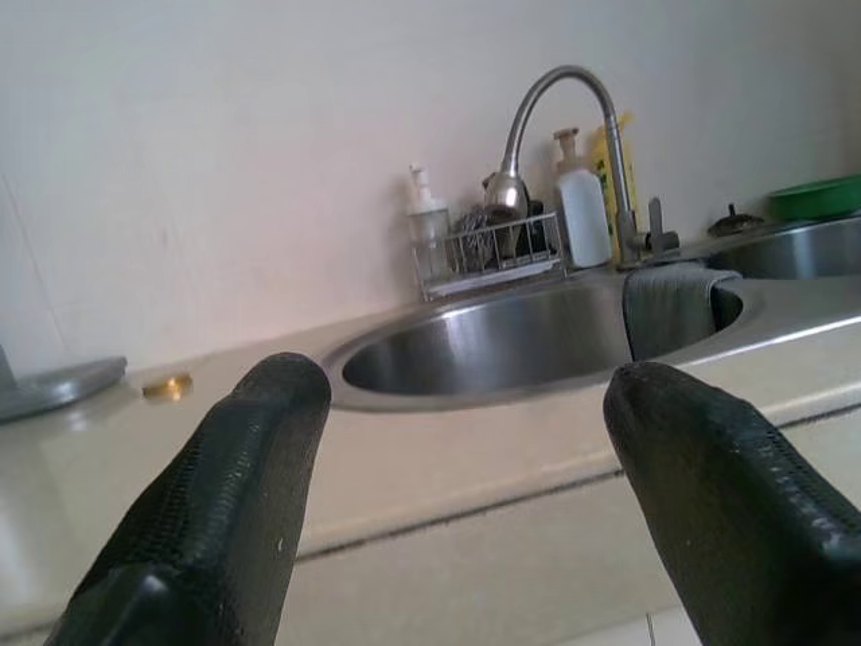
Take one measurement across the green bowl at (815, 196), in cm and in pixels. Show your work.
Real span ~ 5.0 cm
Opposite edges: (813, 184), (819, 218)
Span in the image = sqrt((819 - 813)**2 + (218 - 184)**2) = 35 px
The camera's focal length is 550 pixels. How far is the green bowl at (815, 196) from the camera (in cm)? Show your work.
Depth = focal length * real span / span in the image = 550 * 5.0 / 35 = 78.6 cm
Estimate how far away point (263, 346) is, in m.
0.736
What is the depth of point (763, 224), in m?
0.807
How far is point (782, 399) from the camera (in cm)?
24.2
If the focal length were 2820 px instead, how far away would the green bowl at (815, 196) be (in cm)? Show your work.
Depth = focal length * real span / span in the image = 2820 * 5.0 / 35 = 402.9 cm
